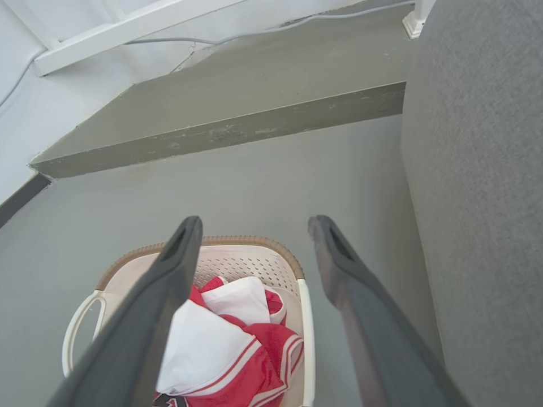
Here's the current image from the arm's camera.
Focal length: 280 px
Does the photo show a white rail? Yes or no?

yes

